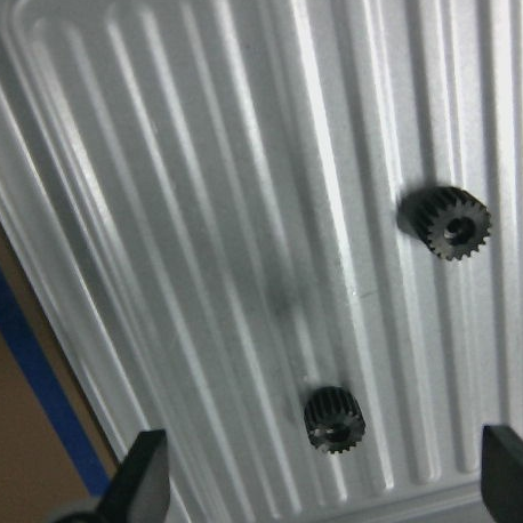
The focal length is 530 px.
(1) With the gripper opened to 1 cm, will the small black bearing gear at (x=334, y=419) fit between the fingers?
Solution: No
(2) Distance of the small black bearing gear at (x=334, y=419) from the lens? (Unit: cm) Just the number.
Solution: 18.9
